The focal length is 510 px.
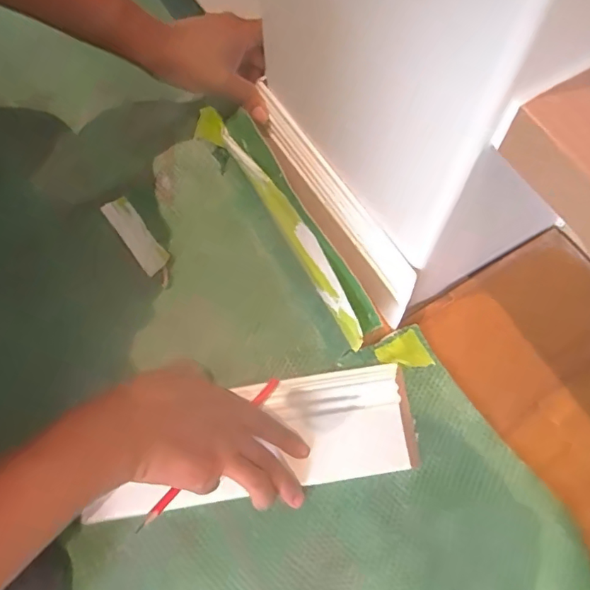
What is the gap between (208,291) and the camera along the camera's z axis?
1.764 feet

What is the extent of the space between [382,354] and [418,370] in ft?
0.12

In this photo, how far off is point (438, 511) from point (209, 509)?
0.20 meters

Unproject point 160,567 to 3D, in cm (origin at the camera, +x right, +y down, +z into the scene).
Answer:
(-11.3, 23.0, 43.3)

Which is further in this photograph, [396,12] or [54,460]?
[396,12]

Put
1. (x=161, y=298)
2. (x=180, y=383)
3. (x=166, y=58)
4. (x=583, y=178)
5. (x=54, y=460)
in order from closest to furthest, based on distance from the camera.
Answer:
(x=583, y=178), (x=54, y=460), (x=180, y=383), (x=166, y=58), (x=161, y=298)

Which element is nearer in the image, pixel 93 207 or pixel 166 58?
pixel 166 58

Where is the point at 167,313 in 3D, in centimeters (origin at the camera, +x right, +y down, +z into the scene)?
(-13.3, 1.9, 53.1)

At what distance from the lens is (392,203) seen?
0.69m

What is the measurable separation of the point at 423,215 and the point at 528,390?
0.908 feet

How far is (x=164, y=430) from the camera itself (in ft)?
1.24

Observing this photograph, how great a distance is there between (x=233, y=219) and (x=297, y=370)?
18.1cm

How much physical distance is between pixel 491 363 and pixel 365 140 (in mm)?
319

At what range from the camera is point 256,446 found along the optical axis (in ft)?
1.40

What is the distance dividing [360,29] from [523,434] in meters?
0.41

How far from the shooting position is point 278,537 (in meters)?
0.44

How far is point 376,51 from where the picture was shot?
1.707 feet

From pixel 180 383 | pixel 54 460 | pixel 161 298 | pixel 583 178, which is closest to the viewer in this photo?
pixel 583 178

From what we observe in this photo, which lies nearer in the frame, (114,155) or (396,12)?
(396,12)

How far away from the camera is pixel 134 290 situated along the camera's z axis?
544mm

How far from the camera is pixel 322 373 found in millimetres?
494

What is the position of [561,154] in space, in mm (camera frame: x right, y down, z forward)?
(133, -70, 256)

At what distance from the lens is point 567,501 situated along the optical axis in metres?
0.44
